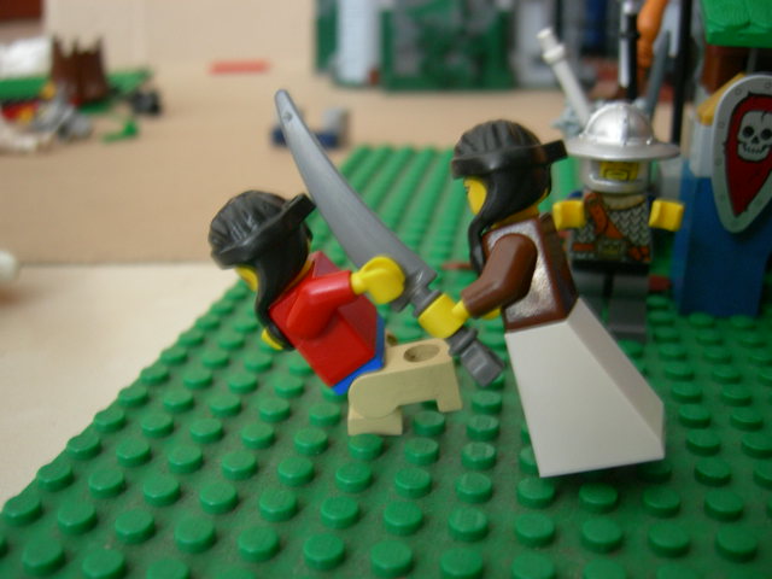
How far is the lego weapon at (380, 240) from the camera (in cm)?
10.3
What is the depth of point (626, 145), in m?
0.134
